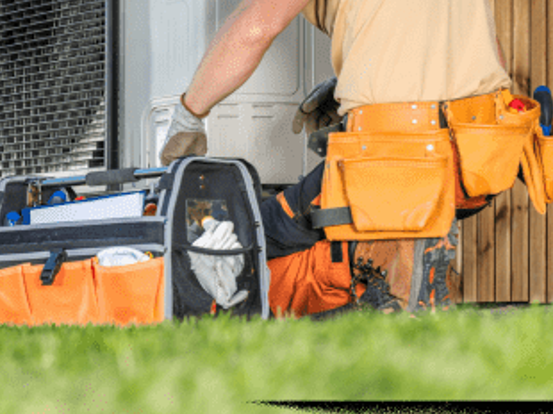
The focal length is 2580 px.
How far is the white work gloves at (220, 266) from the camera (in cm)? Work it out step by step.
Opposite edges: (208, 216), (227, 309)
Actual size ≈ 21.9 cm
Size in the image = √((227 − 208)² + (309 − 216)²) = 95 px
Depth = focal length × actual size / size in the image = 2580 × 21.9 / 95 = 594.8 cm
